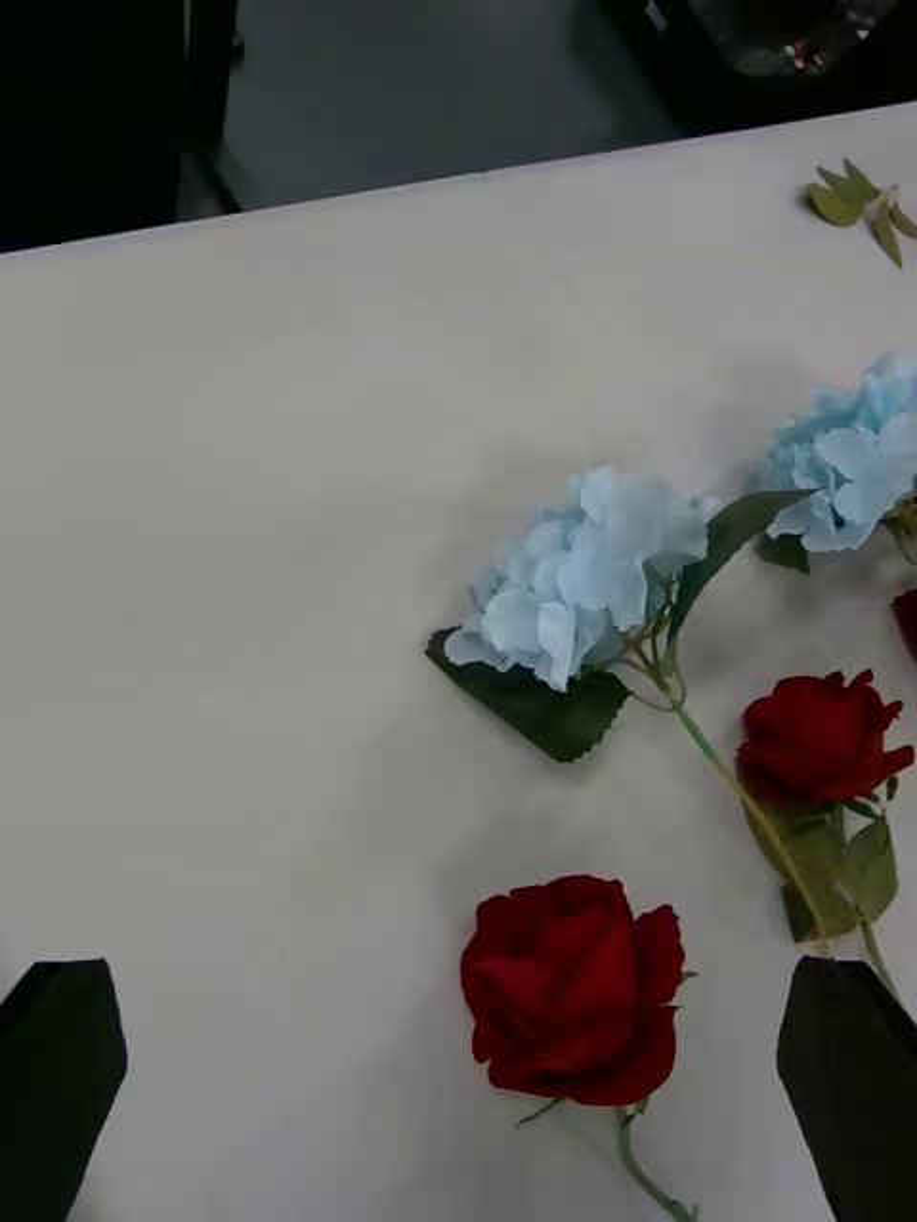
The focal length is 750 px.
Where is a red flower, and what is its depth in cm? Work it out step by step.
Pixel: (572, 984)
Edge pixels: (461, 978), (674, 1000)
Apparent span = √((674 − 461)² + (1000 − 978)²) = 214 px
True span ≈ 8.3 cm
Distance = focal length × true span / apparent span = 750 × 8.3 / 214 = 29.1 cm
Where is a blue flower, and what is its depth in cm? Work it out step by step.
Pixel: (583, 573)
Edge pixels: (500, 670), (668, 486)
Apparent span = √((668 − 500)² + (670 − 486)²) = 249 px
True span ≈ 11.1 cm
Distance = focal length × true span / apparent span = 750 × 11.1 / 249 = 33.4 cm
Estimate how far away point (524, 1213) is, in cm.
29.4
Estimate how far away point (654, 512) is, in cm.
33.0
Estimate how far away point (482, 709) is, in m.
0.361
